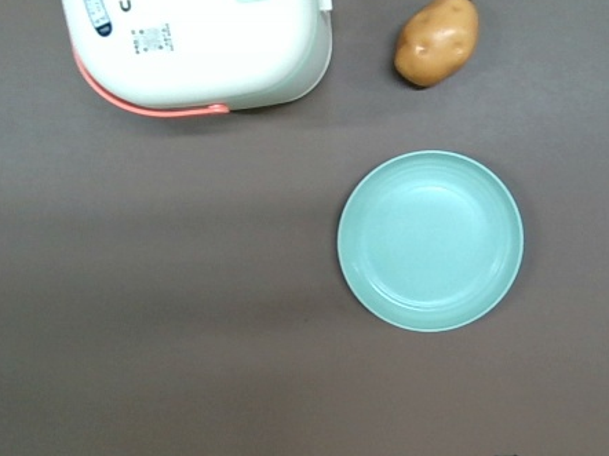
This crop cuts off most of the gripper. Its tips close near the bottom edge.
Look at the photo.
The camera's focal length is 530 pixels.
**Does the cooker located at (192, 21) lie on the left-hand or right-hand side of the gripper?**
Left.

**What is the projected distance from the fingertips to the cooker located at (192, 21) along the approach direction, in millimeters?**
256 mm.

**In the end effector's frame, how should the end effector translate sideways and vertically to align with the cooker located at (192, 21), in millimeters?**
Left: 125 mm, up: 203 mm.

